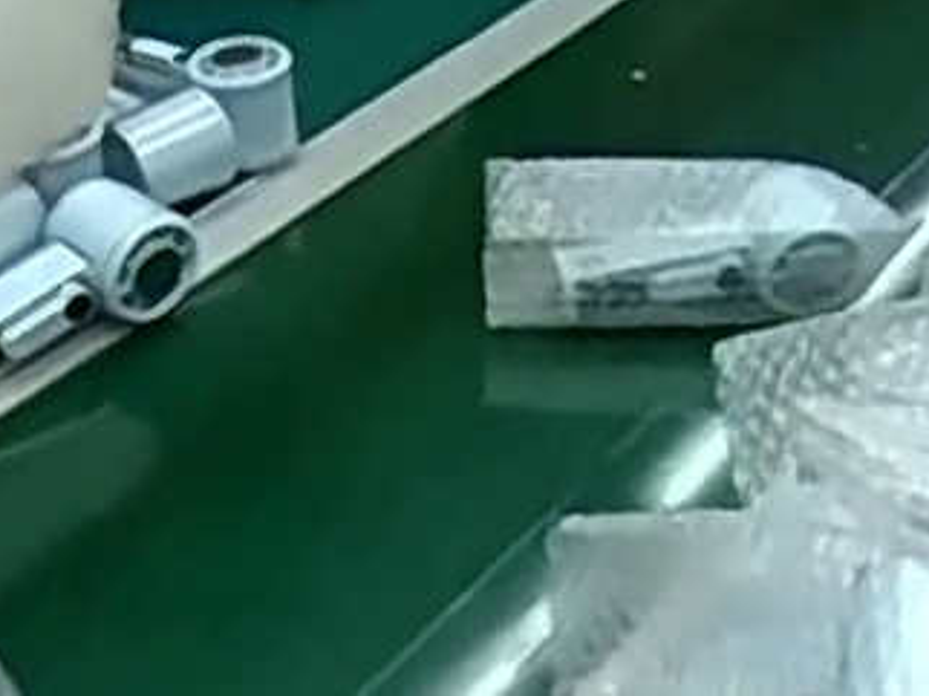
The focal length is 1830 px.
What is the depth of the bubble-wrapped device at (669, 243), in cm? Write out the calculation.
Opposite edges: (484, 240), (906, 240)
Physical size ≈ 21.3 cm
Apparent size = 906 − 484 = 422 px
Distance from the camera = focal length × physical size ÷ apparent size = 1830 × 21.3 ÷ 422 = 92.4 cm
